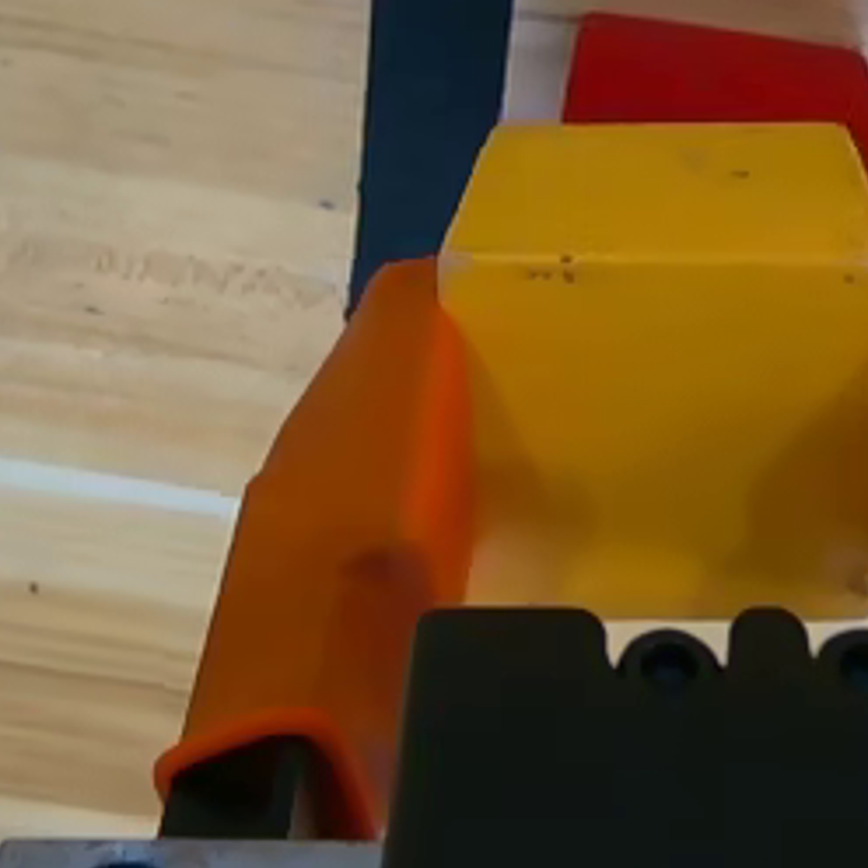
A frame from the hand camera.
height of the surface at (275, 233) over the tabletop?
Measured up from the tabletop, the surface at (275, 233) is at 0.0 centimetres.
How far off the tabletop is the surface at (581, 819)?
Measured up from the tabletop, the surface at (581, 819) is at 13.5 centimetres.
